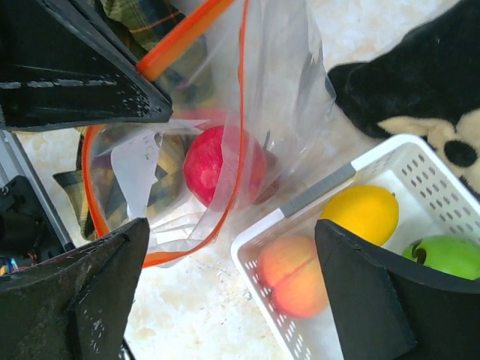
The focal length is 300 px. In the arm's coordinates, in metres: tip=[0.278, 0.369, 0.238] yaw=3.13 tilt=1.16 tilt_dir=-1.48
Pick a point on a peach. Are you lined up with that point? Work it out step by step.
Peach: at (289, 268)
Spot straight below the gripper: (270, 243)
Error right in the picture ≈ 0.020 m
Error up in the picture ≈ -0.024 m
Picture right, in the arm's axes = (cos(yaw), sin(yaw)) = (cos(3.13), sin(3.13)) = (-1.000, 0.012)
Picture up, in the arm's axes = (-sin(yaw), cos(yaw)) = (-0.012, -1.000)
Move = error right × picture right + error up × picture up = 0.020 × (-1.000, 0.012) + (-0.024) × (-0.012, -1.000) = (-0.020, 0.024) m
Goal = tip + move = (0.278, 0.369) + (-0.020, 0.024) = (0.258, 0.393) m
Length of the move = √((-0.020)² + 0.024²) = 0.031 m
Lined up (within 0.02 m)? 0.031 ≥ 0.02, so no
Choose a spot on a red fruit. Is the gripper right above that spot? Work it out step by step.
Red fruit: at (204, 159)
Spot straight below the gripper: (270, 243)
Error right in the picture ≈ -0.046 m
Error up in the picture ≈ 0.067 m
Picture right, in the arm's axes = (cos(yaw), sin(yaw)) = (cos(3.13), sin(3.13)) = (-1.000, 0.012)
Picture up, in the arm's axes = (-sin(yaw), cos(yaw)) = (-0.012, -1.000)
Move = error right × picture right + error up × picture up = -0.046 × (-1.000, 0.012) + 0.067 × (-0.012, -1.000) = (0.045, -0.068) m
Goal = tip + move = (0.278, 0.369) + (0.045, -0.068) = (0.323, 0.301) m
Length of the move = √(0.045² + (-0.068)²) = 0.082 m
Lined up (within 0.02 m)? 0.082 ≥ 0.02, so no
